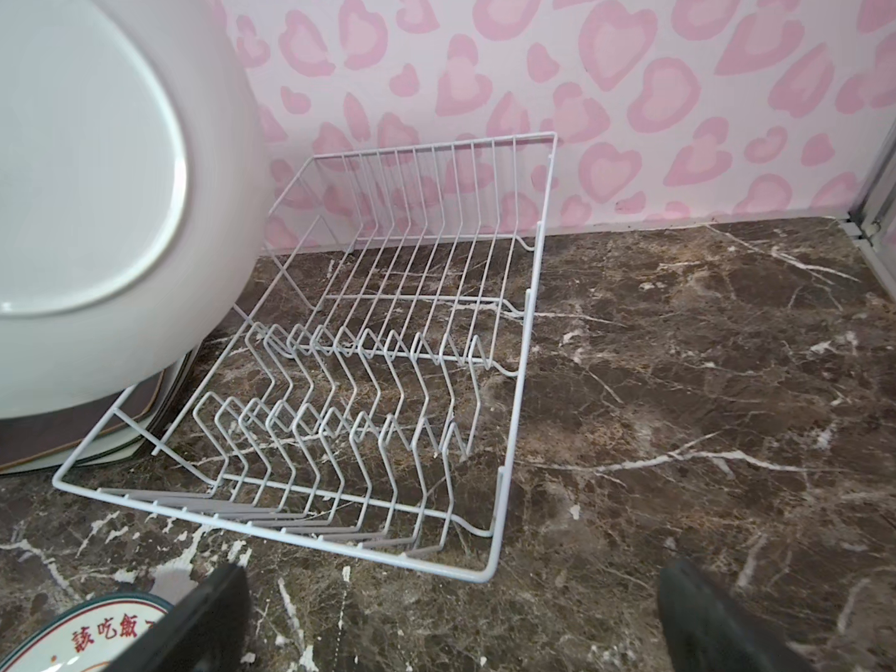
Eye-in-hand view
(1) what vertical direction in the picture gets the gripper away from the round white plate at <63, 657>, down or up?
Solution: Up.
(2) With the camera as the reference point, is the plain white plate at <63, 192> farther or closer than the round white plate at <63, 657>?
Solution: Closer.
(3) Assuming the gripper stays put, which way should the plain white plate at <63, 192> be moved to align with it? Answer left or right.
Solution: Right.
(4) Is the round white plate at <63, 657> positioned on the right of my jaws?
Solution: Nope.
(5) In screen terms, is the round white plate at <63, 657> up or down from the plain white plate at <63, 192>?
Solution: Down.
